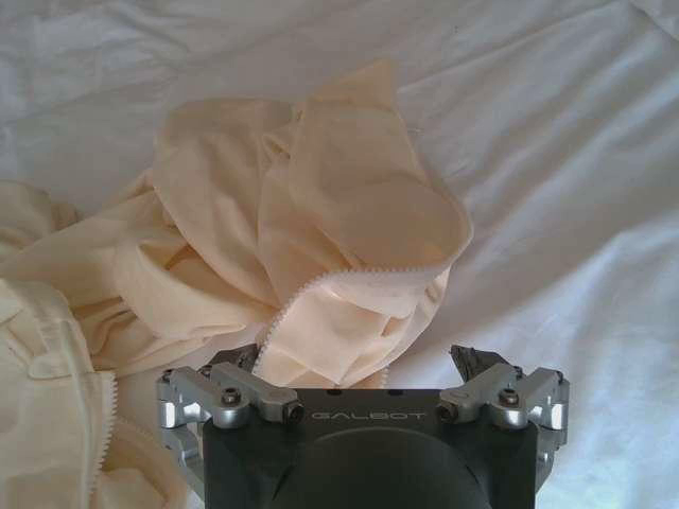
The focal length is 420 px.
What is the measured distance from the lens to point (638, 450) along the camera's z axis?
0.763ft

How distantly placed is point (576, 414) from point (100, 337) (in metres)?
0.322

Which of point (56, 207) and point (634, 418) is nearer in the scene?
point (634, 418)

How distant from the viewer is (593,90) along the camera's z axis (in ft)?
1.160

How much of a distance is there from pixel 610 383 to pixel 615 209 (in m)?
0.125

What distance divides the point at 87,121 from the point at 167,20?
0.219 meters

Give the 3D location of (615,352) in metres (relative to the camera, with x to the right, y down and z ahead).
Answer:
(0.173, 0.059, 0.254)

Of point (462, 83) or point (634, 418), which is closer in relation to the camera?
point (634, 418)

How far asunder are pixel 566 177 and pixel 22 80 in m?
0.711

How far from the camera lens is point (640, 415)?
0.238 m

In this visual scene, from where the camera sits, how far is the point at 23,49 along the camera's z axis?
637 mm

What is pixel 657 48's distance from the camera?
355 millimetres

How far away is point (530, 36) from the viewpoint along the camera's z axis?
0.405 metres

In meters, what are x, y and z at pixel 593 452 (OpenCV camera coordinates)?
(0.150, 0.113, 0.238)

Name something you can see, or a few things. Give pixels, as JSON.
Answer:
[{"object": "clothes", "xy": [319, 244]}]

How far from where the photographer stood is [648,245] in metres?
0.276

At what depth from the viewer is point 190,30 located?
58.3cm

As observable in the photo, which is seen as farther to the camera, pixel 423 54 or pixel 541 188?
pixel 423 54
